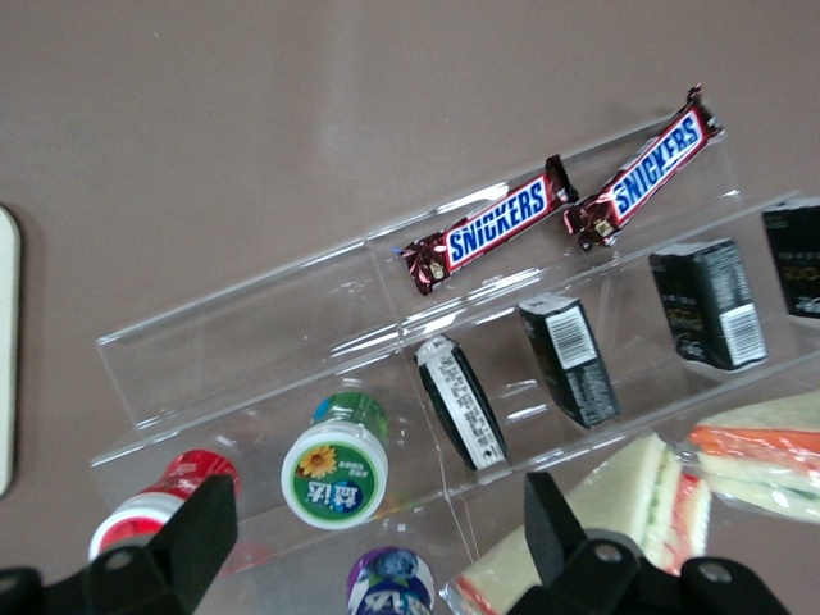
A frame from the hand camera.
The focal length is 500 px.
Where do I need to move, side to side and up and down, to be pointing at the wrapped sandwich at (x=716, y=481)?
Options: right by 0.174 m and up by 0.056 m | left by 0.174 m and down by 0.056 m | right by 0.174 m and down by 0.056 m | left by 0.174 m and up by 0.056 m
right by 0.174 m and down by 0.056 m
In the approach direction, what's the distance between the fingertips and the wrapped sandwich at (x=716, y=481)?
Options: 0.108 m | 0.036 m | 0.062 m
0.108 m
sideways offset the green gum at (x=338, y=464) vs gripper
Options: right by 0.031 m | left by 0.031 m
left by 0.031 m
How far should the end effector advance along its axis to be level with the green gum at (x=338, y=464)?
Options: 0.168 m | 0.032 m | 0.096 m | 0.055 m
0.096 m
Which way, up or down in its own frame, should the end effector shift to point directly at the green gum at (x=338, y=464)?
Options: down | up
down
